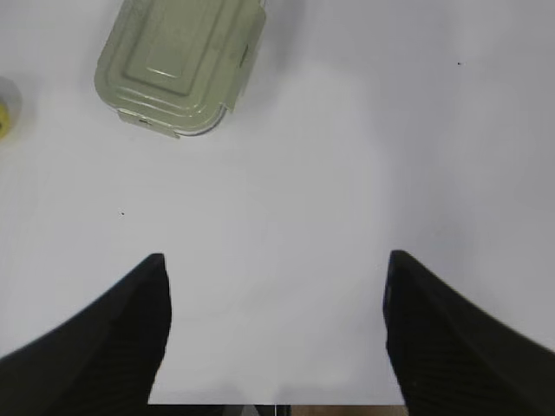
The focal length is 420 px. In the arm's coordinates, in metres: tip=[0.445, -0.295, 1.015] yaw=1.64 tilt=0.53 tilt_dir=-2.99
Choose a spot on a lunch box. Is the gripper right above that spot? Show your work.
Lunch box: pixel (178, 61)
Going straight down, the gripper lands at: (283, 251)
Offset right in the picture ≈ -0.076 m
Offset up in the picture ≈ 0.143 m
Picture right, in the arm's axes = (cos(yaw), sin(yaw)) = (cos(1.64), sin(1.64)) = (-0.069, 0.998)
Picture up, in the arm's axes = (-sin(yaw), cos(yaw)) = (-0.998, -0.069)
Move = offset right * picture right + offset up * picture up = -0.076 * (-0.069, 0.998) + 0.143 * (-0.998, -0.069) = (-0.137, -0.086) m
New position = tip + move = (0.445, -0.295) + (-0.137, -0.086) = (0.308, -0.381) m
Length of the move = sqrt((-0.137)^2 + (-0.086)^2) = 0.162 m
Lined up (within 0.02 m)? 0.162 >= 0.02, so no
